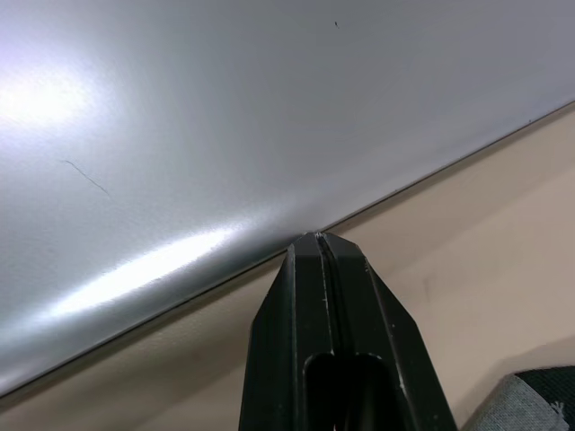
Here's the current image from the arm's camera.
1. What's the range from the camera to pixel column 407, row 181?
The camera is 11.6 centimeters from pixel column 407, row 181.
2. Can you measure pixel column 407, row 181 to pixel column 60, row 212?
Just about 10.1 centimeters.
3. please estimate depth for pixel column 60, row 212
Around 8.8 centimeters.
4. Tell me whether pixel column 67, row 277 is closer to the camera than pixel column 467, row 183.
Yes.
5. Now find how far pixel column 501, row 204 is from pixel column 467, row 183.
Around 1.5 centimeters, point to point.
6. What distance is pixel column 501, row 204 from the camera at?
The camera is 12.5 centimeters from pixel column 501, row 204.
